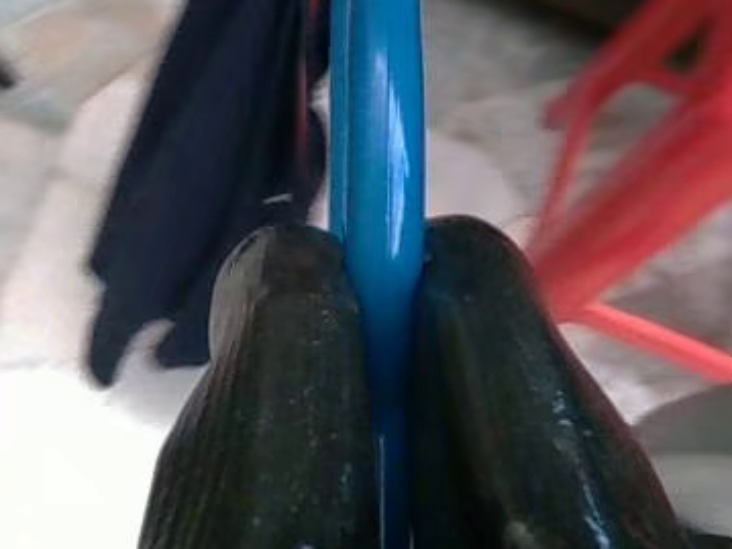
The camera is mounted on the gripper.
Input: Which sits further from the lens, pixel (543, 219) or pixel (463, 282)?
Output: pixel (543, 219)
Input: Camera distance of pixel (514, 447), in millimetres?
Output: 62mm
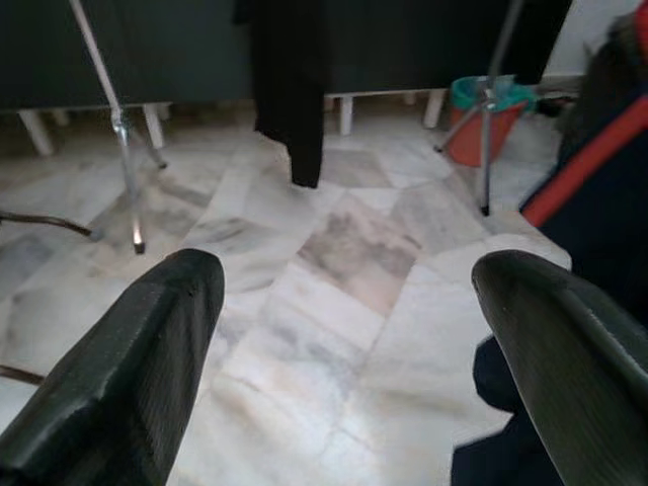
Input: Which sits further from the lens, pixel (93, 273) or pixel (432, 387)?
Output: pixel (93, 273)
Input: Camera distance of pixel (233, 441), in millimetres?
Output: 774mm
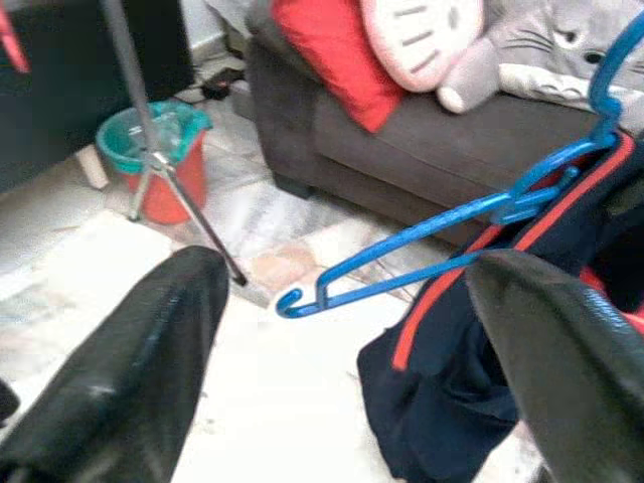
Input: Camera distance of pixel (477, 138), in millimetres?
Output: 858mm
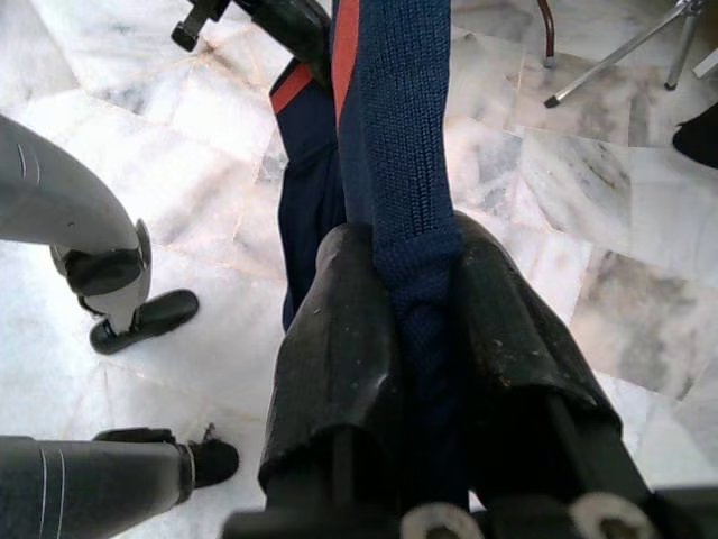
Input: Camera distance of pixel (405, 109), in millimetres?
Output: 71mm
